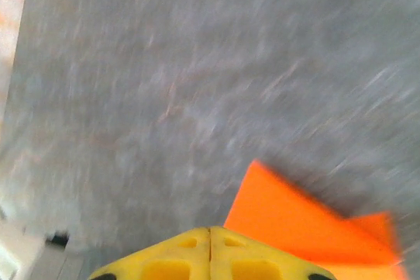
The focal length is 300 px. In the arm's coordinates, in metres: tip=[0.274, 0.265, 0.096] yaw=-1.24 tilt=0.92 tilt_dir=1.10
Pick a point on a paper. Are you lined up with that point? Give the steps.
Paper: pixel (301, 223)
Spot straight below the gripper: (302, 220)
Error right in the image ≈ 0.000 m
Error up in the image ≈ -0.001 m
Image right, in the arm's axes = (cos(yaw), sin(yaw)) = (cos(-1.24), sin(-1.24)) = (0.325, -0.946)
Image up, in the arm's axes = (-sin(yaw), cos(yaw)) = (0.946, 0.325)
Move = error right × image right + error up × image up = 0.000 × (0.325, -0.946) + (-0.001) × (0.946, 0.325) = (-0.001, 0.000) m
Goal = tip + move = (0.274, 0.265) + (-0.001, 0.000) = (0.273, 0.265) m
Distance to move = √((-0.001)² + 0.000²) = 0.001 m
Lined up (within 0.02 m)? 0.001 < 0.02, so yes
